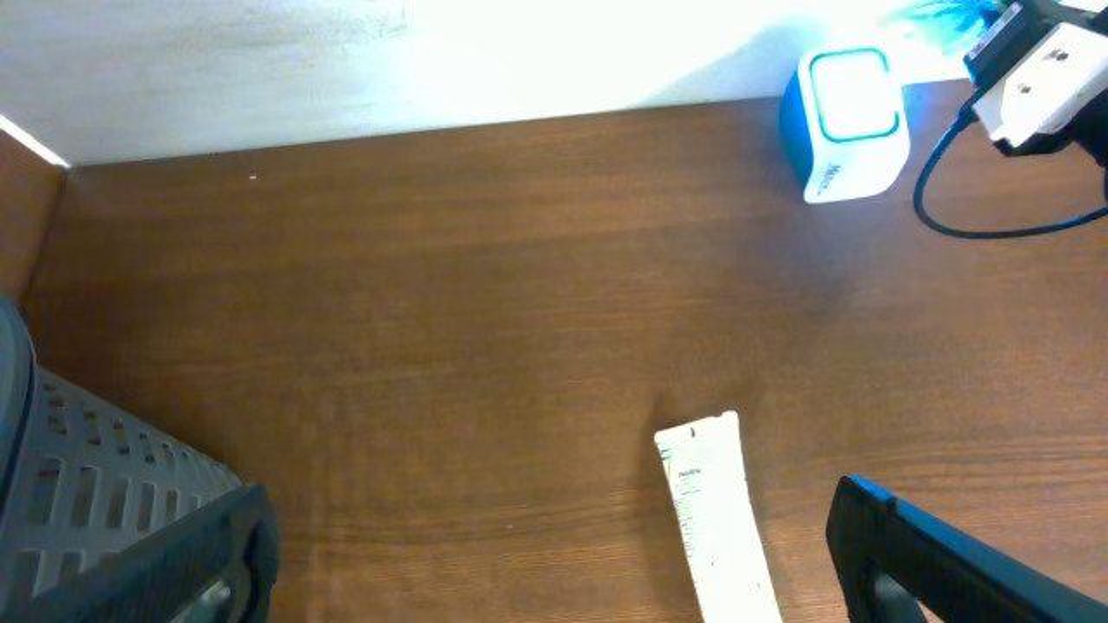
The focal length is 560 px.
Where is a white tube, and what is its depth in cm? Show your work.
Position in the image: (698, 447)
Edge pixels: (680, 532), (751, 517)
Span in pixels = sqrt((751 - 680)^2 + (532 - 517)^2) = 73 px
Real span ≈ 5.5 cm
Distance = focal length * real span / span in pixels = 560 * 5.5 / 73 = 42.2 cm
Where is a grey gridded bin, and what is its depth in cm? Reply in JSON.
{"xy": [106, 478], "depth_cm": 28.0}
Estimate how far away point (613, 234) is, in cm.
55.2
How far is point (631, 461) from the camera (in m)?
0.464
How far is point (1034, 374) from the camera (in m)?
0.477
